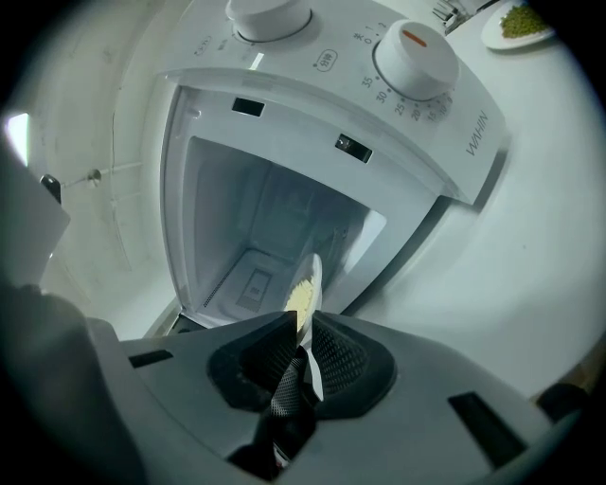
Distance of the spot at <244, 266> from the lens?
0.382 metres
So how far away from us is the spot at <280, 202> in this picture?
0.368 metres
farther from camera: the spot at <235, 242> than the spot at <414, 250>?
yes
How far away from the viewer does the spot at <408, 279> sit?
0.115 metres
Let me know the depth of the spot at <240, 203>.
0.311 metres
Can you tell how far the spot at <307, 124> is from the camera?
0.079 metres
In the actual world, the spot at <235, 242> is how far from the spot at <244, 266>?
0.076 metres
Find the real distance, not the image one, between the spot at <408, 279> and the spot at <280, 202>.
0.332 metres
